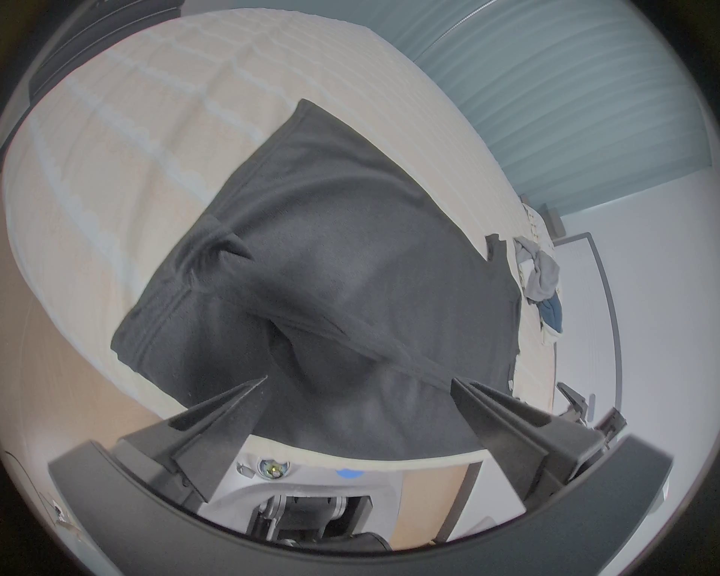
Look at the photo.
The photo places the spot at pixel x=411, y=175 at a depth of 26.2 centimetres.
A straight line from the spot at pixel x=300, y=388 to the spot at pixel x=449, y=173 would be 45.0 centimetres long.
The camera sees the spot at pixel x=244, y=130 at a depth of 13.2 centimetres.
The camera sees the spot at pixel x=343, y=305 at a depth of 14.6 centimetres.
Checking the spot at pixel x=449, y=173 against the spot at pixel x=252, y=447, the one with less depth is the spot at pixel x=252, y=447.
